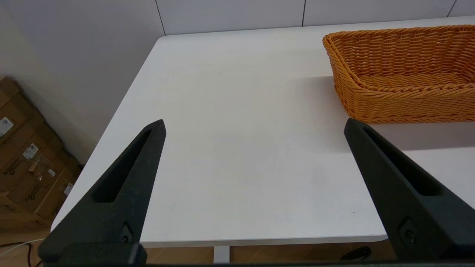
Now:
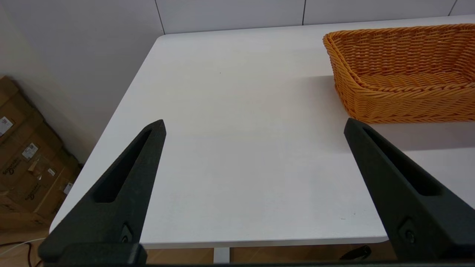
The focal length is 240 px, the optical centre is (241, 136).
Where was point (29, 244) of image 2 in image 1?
[29, 244]
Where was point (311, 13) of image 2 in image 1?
[311, 14]
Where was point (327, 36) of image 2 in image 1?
[327, 37]
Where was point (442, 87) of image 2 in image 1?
[440, 87]
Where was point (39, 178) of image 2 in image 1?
[39, 178]
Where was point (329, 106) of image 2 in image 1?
[328, 107]
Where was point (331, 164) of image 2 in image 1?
[330, 163]
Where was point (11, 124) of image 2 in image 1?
[12, 124]
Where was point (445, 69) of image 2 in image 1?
[444, 70]
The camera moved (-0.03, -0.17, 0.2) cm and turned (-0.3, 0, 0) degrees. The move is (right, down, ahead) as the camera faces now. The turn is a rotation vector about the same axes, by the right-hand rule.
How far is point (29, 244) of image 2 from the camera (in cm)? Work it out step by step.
Match in image 1: (29, 244)
Lens distortion: small
With the camera's turn undone = (29, 244) rotated by (0.3, 0, 0) degrees = (29, 242)
Parallax in y = 242 - 244 = -2 px, too small to triangulate
Depth: about 94.9 cm
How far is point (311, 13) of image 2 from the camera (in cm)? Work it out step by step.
Match in image 1: (311, 14)
Lens distortion: small
With the camera's turn undone = (311, 14) rotated by (0.3, 0, 0) degrees = (311, 12)
Parallax in y = 12 - 13 = -1 px, too small to triangulate
Depth: about 66.2 cm
